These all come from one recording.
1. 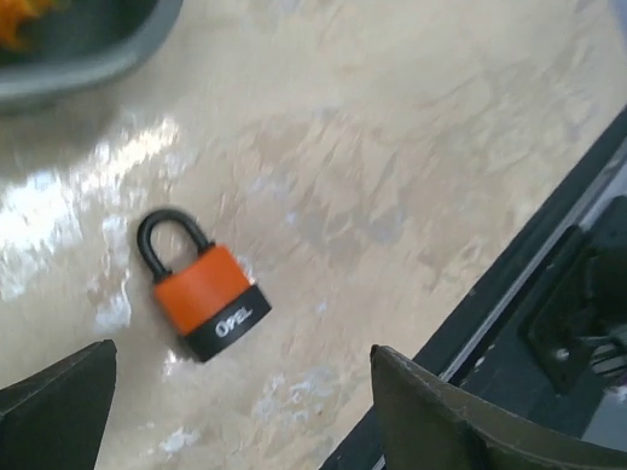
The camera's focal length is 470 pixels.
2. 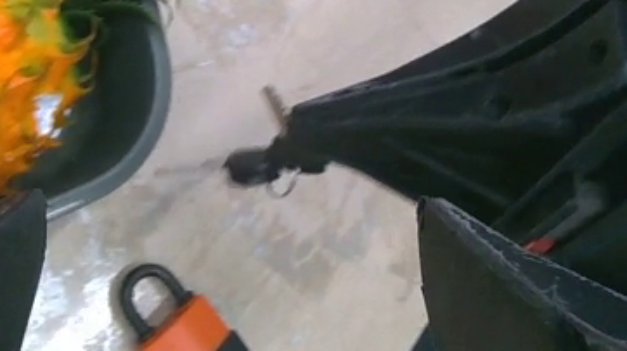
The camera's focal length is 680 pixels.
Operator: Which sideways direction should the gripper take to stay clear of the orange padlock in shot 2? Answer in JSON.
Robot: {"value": "right"}
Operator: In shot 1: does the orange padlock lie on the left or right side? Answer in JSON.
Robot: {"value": "left"}
